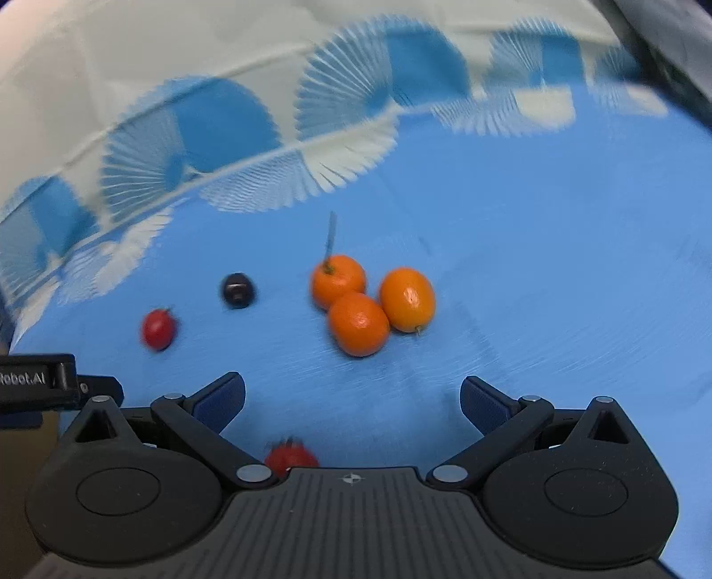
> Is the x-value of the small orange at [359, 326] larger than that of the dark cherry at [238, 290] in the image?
yes
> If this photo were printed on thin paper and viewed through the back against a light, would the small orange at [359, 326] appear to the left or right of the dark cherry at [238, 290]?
left
